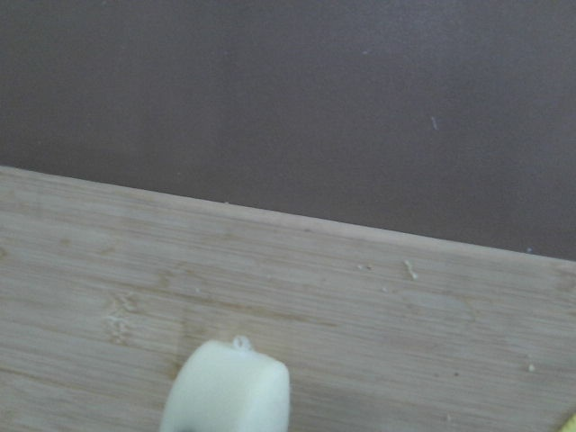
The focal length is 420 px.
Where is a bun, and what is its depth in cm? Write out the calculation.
Pixel: (229, 389)
Edge pixels: (173, 384), (290, 384)
Apparent size = 290 - 173 = 117 px
Actual size ≈ 4.1 cm
Depth = focal length × actual size / apparent size = 420 × 4.1 / 117 = 14.7 cm
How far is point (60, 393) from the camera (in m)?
0.17
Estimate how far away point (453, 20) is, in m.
0.17
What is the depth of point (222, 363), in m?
0.14
